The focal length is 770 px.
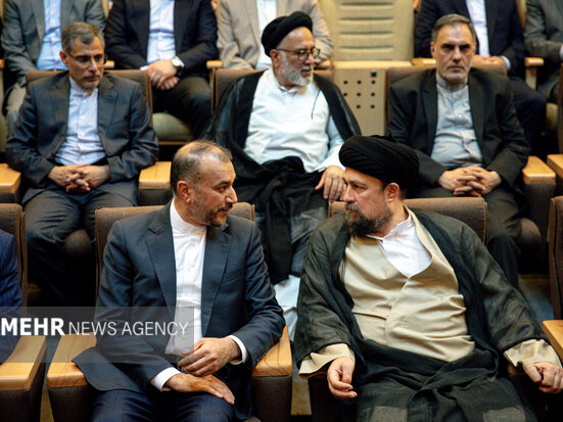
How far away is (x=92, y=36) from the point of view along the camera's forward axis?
3.64m

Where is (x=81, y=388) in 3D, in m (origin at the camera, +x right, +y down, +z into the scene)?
(-0.60, 0.53, 2.31)

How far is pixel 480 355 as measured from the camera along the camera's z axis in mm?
2500

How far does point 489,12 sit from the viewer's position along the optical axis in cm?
473

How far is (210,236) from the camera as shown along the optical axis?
8.49 feet

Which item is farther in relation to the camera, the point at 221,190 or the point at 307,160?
the point at 307,160

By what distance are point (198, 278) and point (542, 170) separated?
1.88 metres

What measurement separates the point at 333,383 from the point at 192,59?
8.77 feet

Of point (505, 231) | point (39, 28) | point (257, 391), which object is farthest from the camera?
point (39, 28)

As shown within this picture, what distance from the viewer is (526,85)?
4491 millimetres

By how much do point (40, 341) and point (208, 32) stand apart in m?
2.61

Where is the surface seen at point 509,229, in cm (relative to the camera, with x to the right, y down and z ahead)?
(102, 8, 344)

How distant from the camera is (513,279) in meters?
3.30

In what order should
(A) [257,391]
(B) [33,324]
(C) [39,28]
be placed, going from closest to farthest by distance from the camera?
(A) [257,391] → (B) [33,324] → (C) [39,28]

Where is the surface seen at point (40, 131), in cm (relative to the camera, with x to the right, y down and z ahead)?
(-118, -39, 376)

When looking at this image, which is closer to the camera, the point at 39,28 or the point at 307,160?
the point at 307,160

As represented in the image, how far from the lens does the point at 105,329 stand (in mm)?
2449

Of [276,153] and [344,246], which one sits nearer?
[344,246]

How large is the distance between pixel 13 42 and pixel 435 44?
2.41m

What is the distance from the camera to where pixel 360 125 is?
4.43 meters

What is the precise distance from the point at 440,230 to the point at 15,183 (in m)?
1.94

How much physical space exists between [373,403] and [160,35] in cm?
300

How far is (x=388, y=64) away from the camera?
4459mm
